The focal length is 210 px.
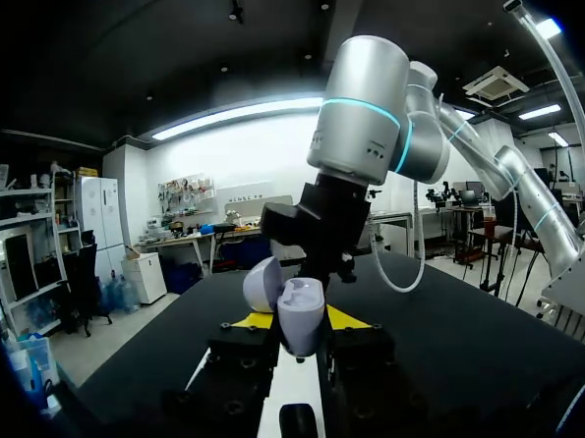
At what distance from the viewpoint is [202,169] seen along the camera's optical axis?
3144 mm

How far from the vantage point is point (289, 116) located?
3098 millimetres

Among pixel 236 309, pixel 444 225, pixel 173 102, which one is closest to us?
pixel 236 309

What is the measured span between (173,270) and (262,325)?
10.028 feet

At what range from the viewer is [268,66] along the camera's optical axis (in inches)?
101.83

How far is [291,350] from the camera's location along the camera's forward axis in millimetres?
95

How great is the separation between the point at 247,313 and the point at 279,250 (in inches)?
109.63

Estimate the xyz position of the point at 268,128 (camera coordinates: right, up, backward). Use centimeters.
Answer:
(-39.2, 146.6, -310.8)

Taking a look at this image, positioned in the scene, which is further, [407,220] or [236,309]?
[407,220]

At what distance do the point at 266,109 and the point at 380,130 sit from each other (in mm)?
2931

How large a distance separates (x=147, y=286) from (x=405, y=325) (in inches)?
109.80

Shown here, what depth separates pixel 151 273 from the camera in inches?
86.08

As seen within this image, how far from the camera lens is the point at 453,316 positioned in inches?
9.08

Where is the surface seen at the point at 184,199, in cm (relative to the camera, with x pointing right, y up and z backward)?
(-181.7, 33.8, -314.3)

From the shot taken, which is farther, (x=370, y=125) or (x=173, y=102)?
(x=173, y=102)

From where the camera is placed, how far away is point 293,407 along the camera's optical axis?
4.06 inches

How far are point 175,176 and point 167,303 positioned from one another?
84.33 inches

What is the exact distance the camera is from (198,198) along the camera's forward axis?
123.08 inches

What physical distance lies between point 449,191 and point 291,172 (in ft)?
8.371

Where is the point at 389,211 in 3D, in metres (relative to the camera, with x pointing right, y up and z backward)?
(1.312, 0.111, -2.592)

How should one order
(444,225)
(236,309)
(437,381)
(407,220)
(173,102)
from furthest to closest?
(444,225)
(173,102)
(407,220)
(236,309)
(437,381)

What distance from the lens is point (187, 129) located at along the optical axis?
2.735 m

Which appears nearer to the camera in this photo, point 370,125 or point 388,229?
point 370,125
